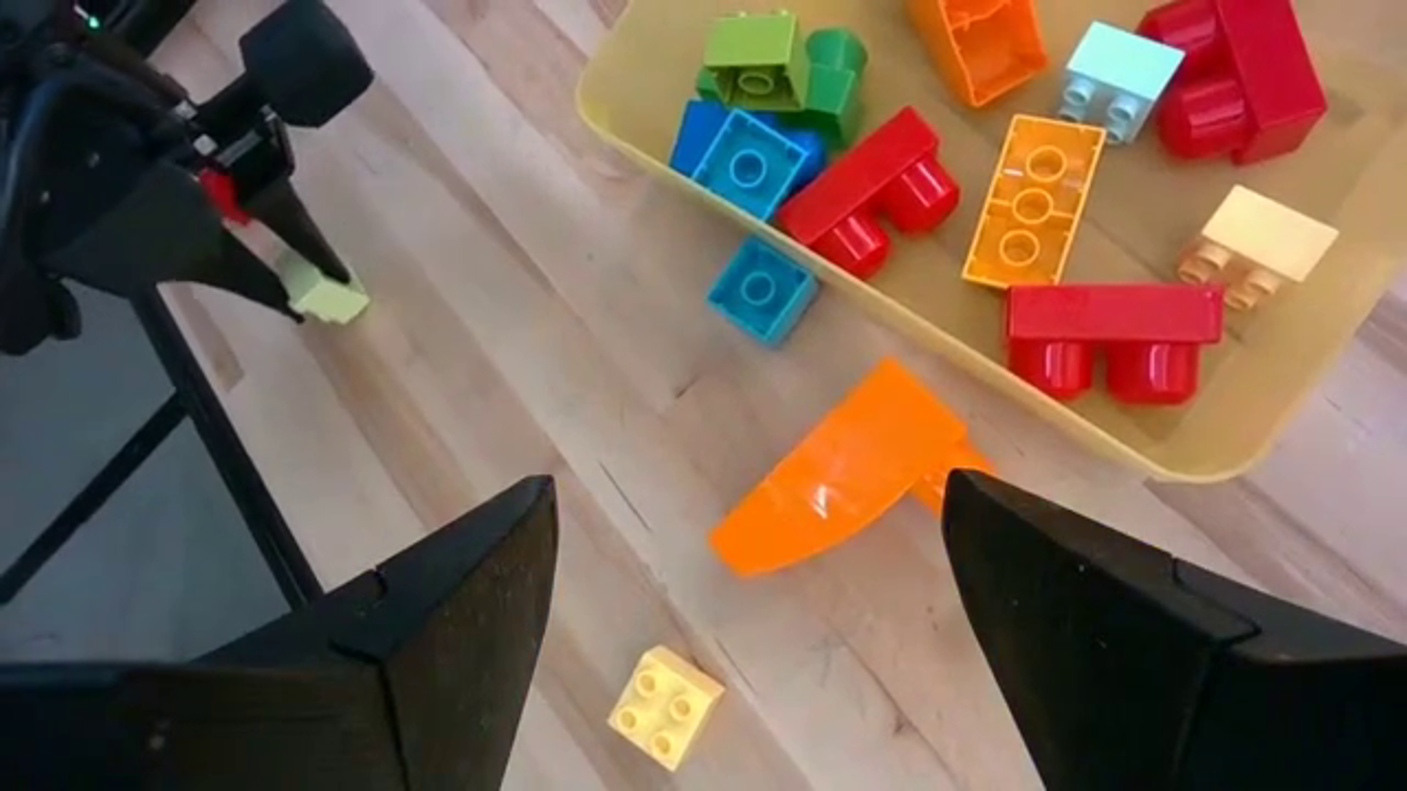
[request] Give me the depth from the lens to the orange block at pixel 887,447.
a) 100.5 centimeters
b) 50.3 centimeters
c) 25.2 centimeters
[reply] c) 25.2 centimeters
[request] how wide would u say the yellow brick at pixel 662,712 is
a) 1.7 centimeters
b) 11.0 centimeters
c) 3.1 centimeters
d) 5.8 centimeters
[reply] c) 3.1 centimeters
